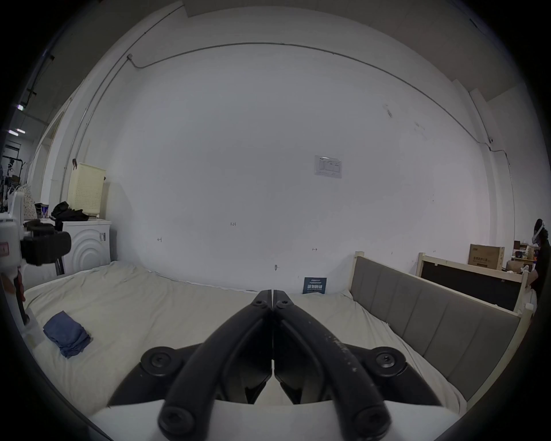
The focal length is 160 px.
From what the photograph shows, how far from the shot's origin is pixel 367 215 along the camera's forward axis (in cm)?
118.7

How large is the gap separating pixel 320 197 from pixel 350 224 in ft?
1.046

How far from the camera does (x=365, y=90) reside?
1.217m

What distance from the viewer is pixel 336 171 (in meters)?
1.184

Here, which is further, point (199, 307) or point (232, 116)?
point (232, 116)

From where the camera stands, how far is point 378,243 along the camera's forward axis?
3.891ft

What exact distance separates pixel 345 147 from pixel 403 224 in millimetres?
874

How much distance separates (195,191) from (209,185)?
0.123m

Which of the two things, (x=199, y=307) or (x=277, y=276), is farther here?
(x=277, y=276)

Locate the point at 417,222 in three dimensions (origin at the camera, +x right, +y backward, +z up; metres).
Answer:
(1.387, -1.202, -0.018)

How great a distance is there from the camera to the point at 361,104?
1206mm

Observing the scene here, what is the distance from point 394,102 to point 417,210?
50.90 inches

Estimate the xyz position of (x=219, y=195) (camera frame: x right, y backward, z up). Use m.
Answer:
(-0.411, -1.148, 0.187)

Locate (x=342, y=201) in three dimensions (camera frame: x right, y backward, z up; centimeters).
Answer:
(51.4, -118.2, 15.4)

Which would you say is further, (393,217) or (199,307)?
(393,217)

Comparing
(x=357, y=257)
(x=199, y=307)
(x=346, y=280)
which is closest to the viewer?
(x=199, y=307)

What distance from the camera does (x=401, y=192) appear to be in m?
1.201

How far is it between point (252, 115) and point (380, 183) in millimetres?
1225

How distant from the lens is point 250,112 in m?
1.160

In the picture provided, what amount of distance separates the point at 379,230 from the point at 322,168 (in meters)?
0.706

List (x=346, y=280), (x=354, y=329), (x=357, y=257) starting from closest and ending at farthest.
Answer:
1. (x=354, y=329)
2. (x=357, y=257)
3. (x=346, y=280)

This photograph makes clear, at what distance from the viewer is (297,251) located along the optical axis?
1.164 m

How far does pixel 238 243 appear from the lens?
114.8cm
